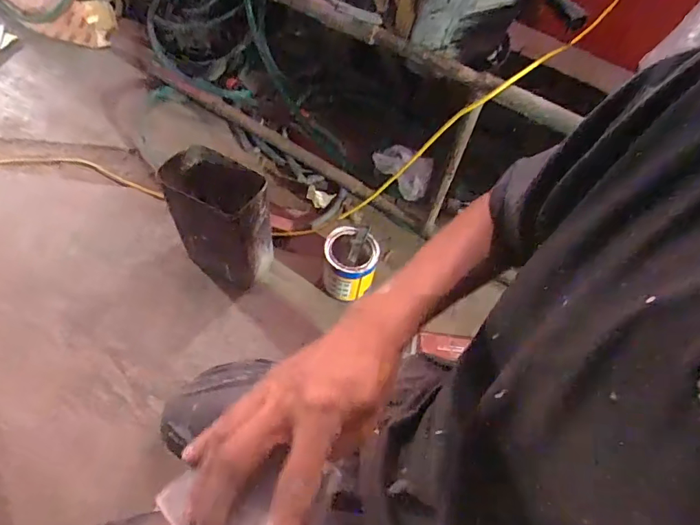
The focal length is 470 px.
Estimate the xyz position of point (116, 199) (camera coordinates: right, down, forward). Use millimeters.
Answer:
(-551, -149, 1101)

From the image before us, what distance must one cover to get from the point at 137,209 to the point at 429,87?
72.0 centimetres

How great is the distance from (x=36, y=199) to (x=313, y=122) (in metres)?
0.683

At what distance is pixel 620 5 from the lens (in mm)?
903

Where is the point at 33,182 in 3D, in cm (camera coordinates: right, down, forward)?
(-76.2, -19.3, 112.2)

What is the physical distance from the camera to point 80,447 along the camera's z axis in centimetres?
82.3

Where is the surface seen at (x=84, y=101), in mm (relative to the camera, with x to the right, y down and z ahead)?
(-711, -432, 1247)

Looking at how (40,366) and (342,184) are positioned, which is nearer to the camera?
(40,366)

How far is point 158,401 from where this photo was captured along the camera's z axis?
0.861 meters

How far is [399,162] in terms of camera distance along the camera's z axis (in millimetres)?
1129

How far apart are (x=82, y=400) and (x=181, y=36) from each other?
963mm

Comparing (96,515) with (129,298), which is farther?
(129,298)

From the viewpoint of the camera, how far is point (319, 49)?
1138 mm

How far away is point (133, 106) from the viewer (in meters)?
1.185

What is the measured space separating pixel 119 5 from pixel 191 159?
897 millimetres

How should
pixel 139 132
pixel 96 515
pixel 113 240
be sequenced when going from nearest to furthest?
1. pixel 96 515
2. pixel 113 240
3. pixel 139 132

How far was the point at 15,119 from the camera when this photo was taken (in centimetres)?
118.8

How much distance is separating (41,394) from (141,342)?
186 millimetres

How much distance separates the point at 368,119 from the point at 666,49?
0.626 meters

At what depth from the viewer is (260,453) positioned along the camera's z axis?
29.2cm

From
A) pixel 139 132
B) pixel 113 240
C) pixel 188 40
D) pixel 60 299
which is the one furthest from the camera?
pixel 188 40

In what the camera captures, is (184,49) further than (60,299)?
Yes

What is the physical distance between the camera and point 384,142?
3.772 feet
